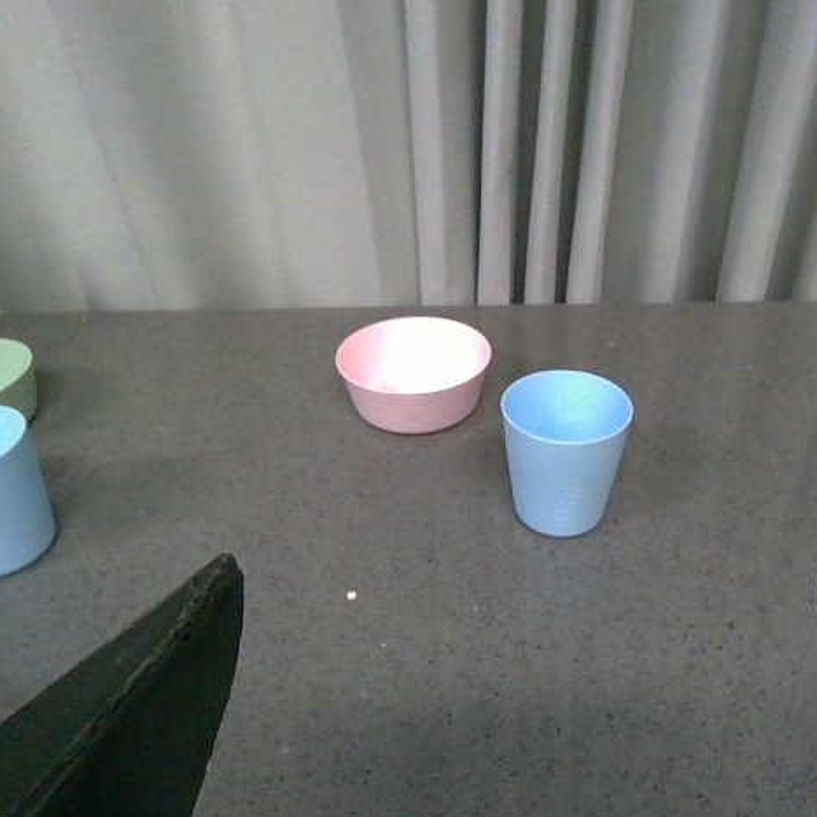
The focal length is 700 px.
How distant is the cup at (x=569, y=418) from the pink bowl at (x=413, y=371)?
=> 189 millimetres
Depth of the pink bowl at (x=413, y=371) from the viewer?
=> 595 millimetres
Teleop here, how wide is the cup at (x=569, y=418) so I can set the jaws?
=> 65 millimetres
